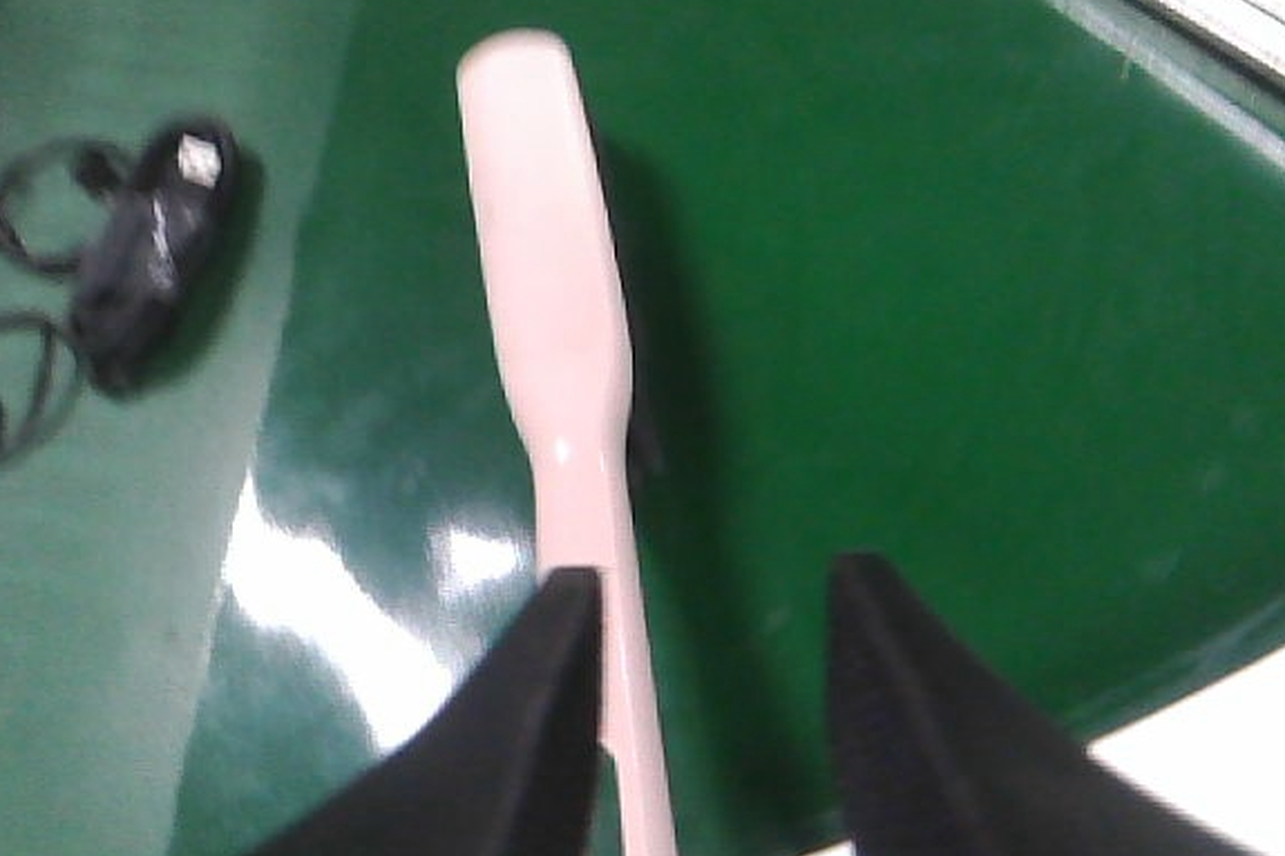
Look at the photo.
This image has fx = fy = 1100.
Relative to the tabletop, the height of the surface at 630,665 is 3.0 in.
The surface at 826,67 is 0.0 in above the tabletop.
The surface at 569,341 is 2.3 in above the tabletop.
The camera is 12.2 in above the tabletop.
